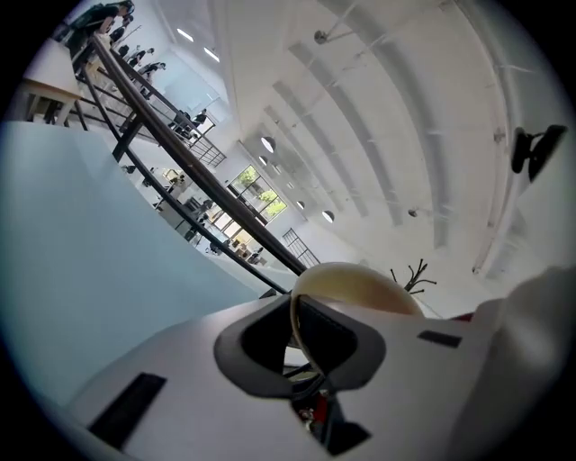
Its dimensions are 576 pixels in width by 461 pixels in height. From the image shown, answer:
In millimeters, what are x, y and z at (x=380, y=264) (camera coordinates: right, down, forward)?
(2759, 1078, 3650)

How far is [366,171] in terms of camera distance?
11.125 feet

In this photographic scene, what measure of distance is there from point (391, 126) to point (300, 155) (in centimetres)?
365.0

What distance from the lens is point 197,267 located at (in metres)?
0.473

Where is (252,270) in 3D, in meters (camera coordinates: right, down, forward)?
(-0.227, 0.251, 0.785)

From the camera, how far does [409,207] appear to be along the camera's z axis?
115.25 inches

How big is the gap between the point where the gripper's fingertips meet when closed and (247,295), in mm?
616

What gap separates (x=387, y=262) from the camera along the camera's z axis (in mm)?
3511

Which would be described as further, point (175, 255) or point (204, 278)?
point (204, 278)

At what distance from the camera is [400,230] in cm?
376.6

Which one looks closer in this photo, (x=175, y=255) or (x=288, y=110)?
(x=175, y=255)

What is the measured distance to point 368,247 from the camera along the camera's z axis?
426.5cm

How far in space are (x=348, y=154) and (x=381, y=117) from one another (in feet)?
5.200

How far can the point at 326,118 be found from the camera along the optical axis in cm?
300.4

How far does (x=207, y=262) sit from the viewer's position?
54.8 centimetres

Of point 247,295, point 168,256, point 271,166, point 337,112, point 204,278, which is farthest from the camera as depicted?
point 271,166

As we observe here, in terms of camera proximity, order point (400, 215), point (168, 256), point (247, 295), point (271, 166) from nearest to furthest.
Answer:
1. point (168, 256)
2. point (247, 295)
3. point (400, 215)
4. point (271, 166)

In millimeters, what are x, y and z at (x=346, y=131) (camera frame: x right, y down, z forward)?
(1423, -2504, 2873)

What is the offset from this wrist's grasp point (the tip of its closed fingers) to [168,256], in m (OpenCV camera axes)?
(-0.437, 0.042, 0.271)

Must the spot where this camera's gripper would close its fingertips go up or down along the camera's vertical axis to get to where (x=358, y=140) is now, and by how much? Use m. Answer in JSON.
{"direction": "up", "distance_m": 2.153}

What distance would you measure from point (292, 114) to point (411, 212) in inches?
170.92

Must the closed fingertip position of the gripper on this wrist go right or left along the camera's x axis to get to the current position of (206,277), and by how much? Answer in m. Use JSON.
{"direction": "left", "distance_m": 0.344}

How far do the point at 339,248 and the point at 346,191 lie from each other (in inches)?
88.42

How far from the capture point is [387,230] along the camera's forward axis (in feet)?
13.466

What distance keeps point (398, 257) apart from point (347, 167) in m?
3.181

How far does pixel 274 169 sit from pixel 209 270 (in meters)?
7.205

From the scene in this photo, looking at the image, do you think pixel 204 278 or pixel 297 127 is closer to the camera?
pixel 204 278
